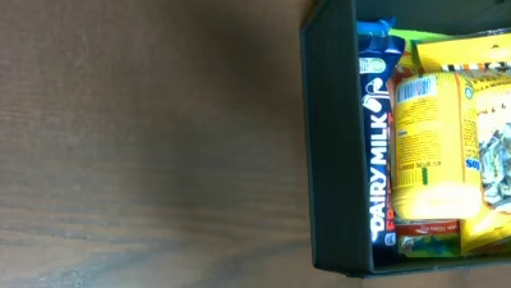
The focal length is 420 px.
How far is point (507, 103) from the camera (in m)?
0.296
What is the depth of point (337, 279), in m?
0.311
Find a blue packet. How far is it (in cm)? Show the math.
Location: (381, 48)
Edge pixels: (380, 19), (391, 249)
Size in the image = √((391 − 380)² + (249 − 19)²) = 230 px
True size ≈ 15.8 cm
Distance = focal length × true size / size in the image = 420 × 15.8 / 230 = 28.9 cm
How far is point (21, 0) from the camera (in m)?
0.257
